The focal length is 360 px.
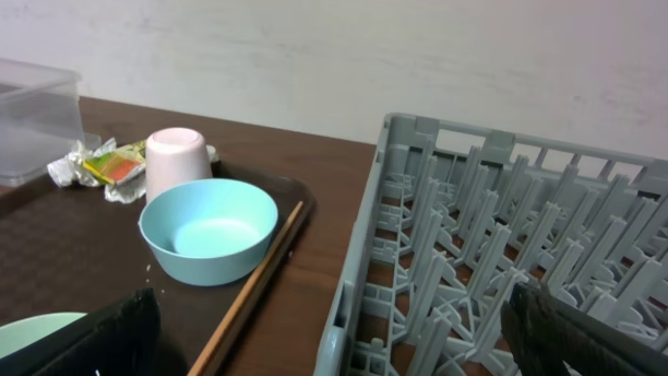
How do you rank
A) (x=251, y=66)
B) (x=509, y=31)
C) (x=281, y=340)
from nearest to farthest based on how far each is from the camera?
(x=281, y=340) < (x=509, y=31) < (x=251, y=66)

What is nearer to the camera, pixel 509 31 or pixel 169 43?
pixel 509 31

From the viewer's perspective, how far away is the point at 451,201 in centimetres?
46.3

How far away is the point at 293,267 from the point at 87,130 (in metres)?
0.43

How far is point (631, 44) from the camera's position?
490mm

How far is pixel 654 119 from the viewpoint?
530mm

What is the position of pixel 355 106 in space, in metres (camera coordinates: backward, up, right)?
(-0.594, 0.136, 0.035)

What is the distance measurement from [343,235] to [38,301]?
10.63 inches

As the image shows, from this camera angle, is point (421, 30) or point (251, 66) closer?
point (421, 30)

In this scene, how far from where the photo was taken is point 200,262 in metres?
0.27

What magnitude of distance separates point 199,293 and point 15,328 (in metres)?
0.12

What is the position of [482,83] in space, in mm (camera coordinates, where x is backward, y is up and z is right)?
(-544, 159, 227)

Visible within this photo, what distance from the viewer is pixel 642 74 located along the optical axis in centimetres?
50.6

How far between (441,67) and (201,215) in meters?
0.41

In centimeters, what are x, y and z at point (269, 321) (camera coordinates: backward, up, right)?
(-27.9, -10.6, -5.2)

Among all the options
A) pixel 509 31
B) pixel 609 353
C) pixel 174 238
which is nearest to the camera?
pixel 609 353

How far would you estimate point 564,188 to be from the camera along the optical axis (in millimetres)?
410

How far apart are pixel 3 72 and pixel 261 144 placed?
1.174ft

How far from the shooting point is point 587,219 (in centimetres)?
38.6

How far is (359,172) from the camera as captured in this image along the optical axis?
52.3 cm

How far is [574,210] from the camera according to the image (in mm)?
371

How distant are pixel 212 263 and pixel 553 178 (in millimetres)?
397

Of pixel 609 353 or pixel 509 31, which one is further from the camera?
pixel 509 31
